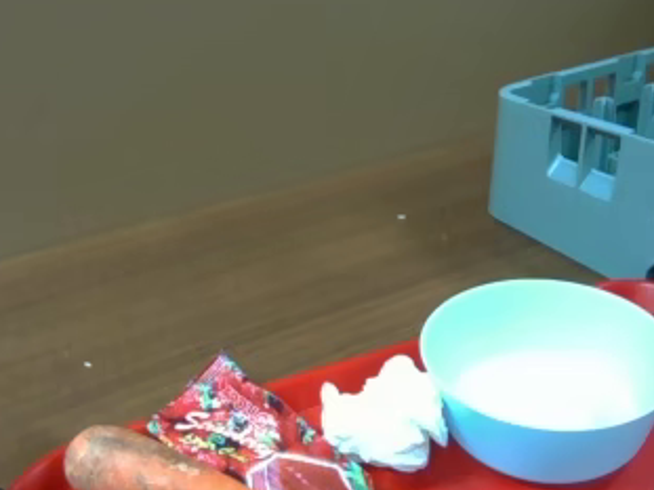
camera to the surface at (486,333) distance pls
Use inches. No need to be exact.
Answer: 15 inches
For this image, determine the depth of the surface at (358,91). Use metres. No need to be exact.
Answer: 0.66 metres
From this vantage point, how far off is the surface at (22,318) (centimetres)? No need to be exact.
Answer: 49 centimetres
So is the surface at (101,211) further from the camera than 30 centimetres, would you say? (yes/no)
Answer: yes
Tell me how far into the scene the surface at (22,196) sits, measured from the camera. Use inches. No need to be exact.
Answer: 22 inches
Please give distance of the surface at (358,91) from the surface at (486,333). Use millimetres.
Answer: 351 millimetres
